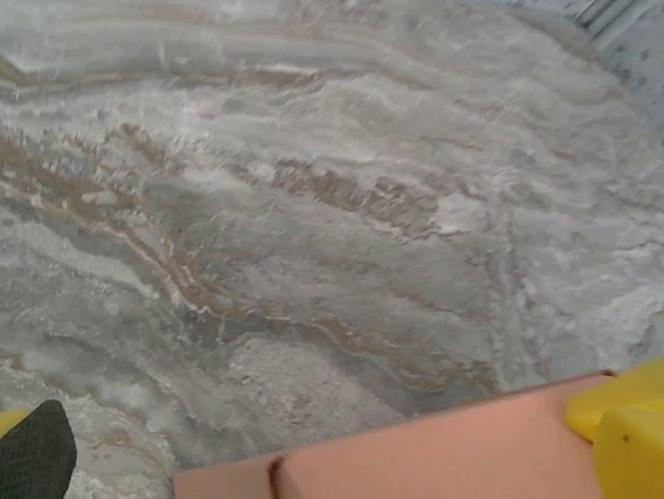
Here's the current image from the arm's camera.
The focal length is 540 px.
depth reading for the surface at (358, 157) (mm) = 360
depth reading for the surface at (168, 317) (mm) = 251
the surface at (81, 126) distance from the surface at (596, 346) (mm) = 361
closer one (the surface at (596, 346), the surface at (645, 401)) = surface at (645, 401)
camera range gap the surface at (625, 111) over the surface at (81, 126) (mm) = 314
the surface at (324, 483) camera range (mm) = 138
